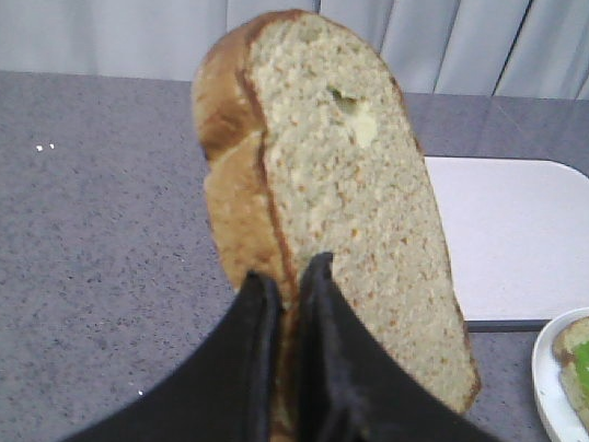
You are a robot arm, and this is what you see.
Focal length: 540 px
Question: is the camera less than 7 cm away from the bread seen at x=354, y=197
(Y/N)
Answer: N

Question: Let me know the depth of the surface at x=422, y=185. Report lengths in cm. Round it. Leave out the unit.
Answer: 17

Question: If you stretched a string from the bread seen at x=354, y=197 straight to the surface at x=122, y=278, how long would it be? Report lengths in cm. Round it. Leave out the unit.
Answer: 31

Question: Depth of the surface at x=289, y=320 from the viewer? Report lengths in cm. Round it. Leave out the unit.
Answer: 11

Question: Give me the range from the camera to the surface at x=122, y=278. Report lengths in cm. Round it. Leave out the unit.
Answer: 41

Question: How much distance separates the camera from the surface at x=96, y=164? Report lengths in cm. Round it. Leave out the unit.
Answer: 52

